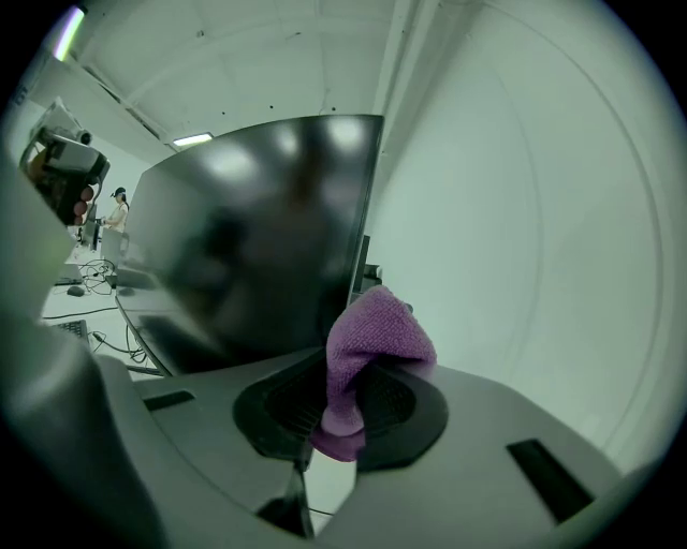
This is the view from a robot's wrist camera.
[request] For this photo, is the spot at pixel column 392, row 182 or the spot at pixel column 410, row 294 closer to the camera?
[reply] the spot at pixel column 410, row 294
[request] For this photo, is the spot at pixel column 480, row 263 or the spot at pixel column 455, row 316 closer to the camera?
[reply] the spot at pixel column 480, row 263
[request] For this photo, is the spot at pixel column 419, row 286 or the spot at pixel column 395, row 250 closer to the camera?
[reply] the spot at pixel column 419, row 286
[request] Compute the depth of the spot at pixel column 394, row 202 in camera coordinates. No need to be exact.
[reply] ~206 centimeters
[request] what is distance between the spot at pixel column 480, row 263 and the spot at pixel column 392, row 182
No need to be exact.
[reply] ~230 centimeters
